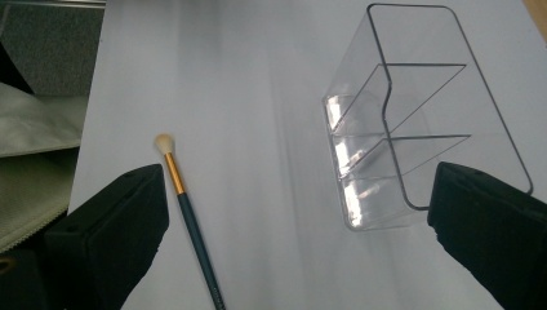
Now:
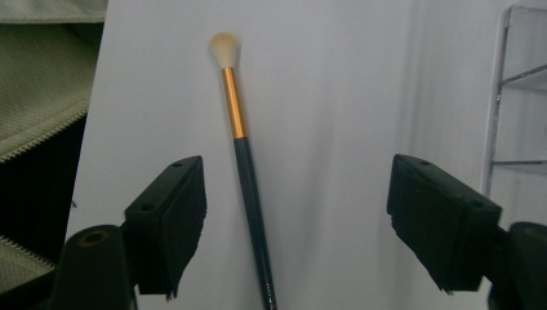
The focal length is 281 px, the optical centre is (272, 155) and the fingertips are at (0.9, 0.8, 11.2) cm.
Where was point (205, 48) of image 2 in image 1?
[151, 145]
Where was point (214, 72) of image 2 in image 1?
[159, 158]
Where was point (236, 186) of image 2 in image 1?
[183, 227]
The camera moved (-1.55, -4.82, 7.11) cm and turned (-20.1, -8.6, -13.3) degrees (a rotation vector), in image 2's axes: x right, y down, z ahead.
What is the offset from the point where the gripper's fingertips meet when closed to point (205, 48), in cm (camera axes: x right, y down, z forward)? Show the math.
Match in image 1: (151, 145)
Lens distortion: small
With the camera's turn undone = (151, 145) rotated by (20.1, 8.6, 13.3) degrees = (207, 20)
Parallax in y = 20 − 48 = -28 px
Pixels from centre = 20 − 155 = -135 px
Depth = (focal length × move down − pixels from centre × move ahead) ÷ parallax = (281 × (-4.82) − (-135) × 7.11) ÷ (-28) = (-1354.42 − (-959.85)) ÷ (-28) = -394.57 ÷ (-28) = 14.1 cm
Right of the camera = (x − centre x) × depth ÷ focal length = (205 − 272) × 14.1 ÷ 281 = -3.4 cm
Down from the camera = (y − centre y) × depth ÷ focal length = (48 − 155) × 14.1 ÷ 281 = -5.4 cm
From the fingertips = (right, down, depth) − fingertips = (-3.4, -5.4, 14.1) − (0.9, 0.8, 11.2) = (-4.3, -6.2, 2.9) cm
Between the fingers? no
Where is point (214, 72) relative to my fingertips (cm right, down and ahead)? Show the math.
Match in image 1: (159, 158)
Lens distortion: small
With the camera's turn undone = (159, 158) rotated by (20.1, 8.6, 13.3) degrees = (213, 36)
Parallax in y = 36 − 72 = -36 px
Pixels from centre = 36 − 155 = -119 px
Depth = (focal length × move down − pixels from centre × move ahead) ÷ parallax = (281 × (-4.82) − (-119) × 7.11) ÷ (-36) = (-1354.42 − (-846.09)) ÷ (-36) = -508.33 ÷ (-36) = 14.1 cm
Right of the camera = (x − centre x) × depth ÷ focal length = (214 − 272) × 14.1 ÷ 281 = -2.9 cm
Down from the camera = (y − centre y) × depth ÷ focal length = (72 − 155) × 14.1 ÷ 281 = -4.2 cm
From the fingertips = (right, down, depth) − fingertips = (-2.9, -4.2, 14.1) − (0.9, 0.8, 11.2) = (-3.8, -5.0, 2.9) cm
Between the fingers? no
